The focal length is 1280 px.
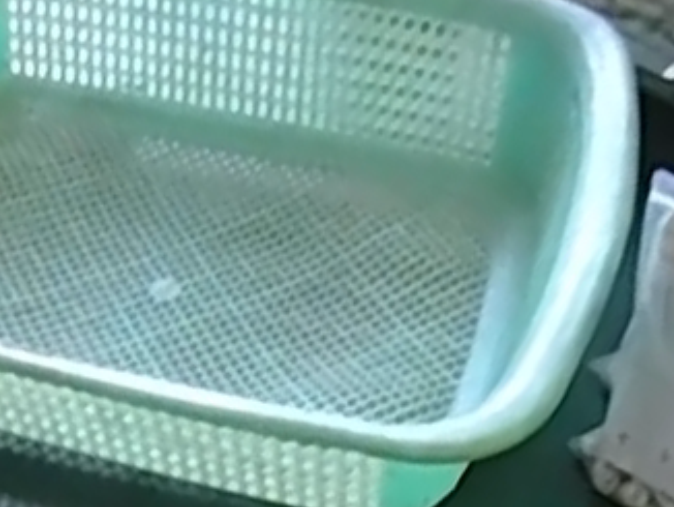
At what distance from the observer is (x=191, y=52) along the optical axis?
54.1 cm

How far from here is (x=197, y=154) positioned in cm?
52.7

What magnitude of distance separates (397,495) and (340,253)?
13.5 centimetres

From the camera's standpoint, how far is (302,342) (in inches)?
18.18

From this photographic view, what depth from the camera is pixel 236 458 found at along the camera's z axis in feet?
1.223

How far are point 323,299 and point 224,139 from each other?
0.096 m

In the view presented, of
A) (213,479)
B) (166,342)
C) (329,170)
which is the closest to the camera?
(213,479)

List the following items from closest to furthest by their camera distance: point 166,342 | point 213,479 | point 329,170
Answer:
point 213,479 < point 166,342 < point 329,170

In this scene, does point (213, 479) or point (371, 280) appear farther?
point (371, 280)

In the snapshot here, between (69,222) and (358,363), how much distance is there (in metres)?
0.133

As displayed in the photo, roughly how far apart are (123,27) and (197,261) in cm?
11.5

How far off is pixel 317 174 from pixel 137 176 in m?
0.073

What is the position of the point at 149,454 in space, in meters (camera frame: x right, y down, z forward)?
(-0.057, 0.061, 0.385)

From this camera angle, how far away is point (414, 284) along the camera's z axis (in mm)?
477

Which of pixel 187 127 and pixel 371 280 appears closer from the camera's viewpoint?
pixel 371 280

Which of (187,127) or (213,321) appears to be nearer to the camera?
(213,321)

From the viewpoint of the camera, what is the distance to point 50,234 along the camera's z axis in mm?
495

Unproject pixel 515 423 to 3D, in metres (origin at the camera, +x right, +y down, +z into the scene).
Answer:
(0.045, 0.043, 0.331)

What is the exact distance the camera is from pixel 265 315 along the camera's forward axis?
47.2 centimetres

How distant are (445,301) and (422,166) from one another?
6.8 cm

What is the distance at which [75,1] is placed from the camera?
0.533 meters

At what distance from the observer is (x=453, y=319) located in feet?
1.517

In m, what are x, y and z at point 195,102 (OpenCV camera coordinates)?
(-0.061, -0.065, 0.551)
